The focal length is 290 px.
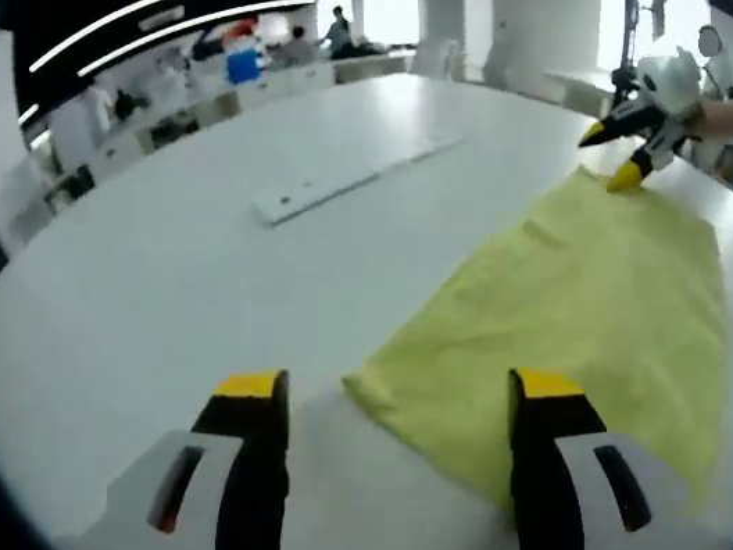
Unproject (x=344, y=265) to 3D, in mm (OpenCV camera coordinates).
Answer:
(-15, -6, 205)

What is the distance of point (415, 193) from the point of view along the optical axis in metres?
0.264

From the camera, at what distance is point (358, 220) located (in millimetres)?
243

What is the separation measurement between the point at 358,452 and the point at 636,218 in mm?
312

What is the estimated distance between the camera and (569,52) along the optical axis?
235.9 centimetres

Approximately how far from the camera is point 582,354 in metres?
0.126

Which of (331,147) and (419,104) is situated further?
(419,104)

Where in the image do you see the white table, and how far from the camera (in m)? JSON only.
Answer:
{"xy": [149, 284], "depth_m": 0.213}

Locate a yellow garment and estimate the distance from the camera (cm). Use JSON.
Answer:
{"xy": [593, 297], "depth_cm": 15.0}

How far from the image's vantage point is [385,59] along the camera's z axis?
2.033 m

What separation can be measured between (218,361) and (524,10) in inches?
193.44

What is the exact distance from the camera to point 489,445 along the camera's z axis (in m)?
0.107

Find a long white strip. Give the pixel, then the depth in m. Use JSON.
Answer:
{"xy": [357, 174], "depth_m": 0.301}

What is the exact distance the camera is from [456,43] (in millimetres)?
1771

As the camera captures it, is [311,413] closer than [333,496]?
No

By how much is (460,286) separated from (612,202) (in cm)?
21.6

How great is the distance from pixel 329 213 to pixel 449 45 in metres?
2.415

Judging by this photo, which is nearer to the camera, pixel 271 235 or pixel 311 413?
pixel 311 413

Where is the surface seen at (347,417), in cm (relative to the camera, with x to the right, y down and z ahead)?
(-1.0, 6.8, 13.0)

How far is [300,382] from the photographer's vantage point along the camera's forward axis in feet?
0.479
